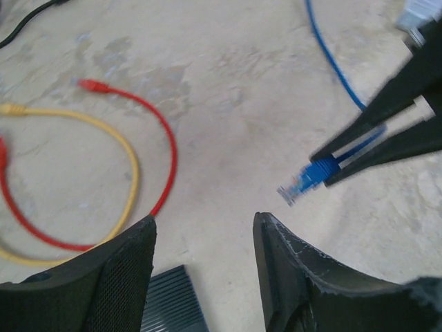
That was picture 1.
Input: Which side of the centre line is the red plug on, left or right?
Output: Left.
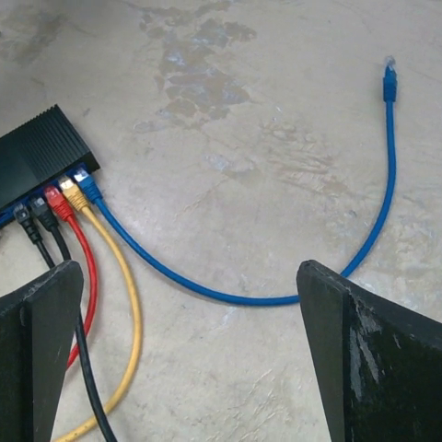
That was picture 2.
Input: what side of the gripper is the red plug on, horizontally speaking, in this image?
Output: Left.
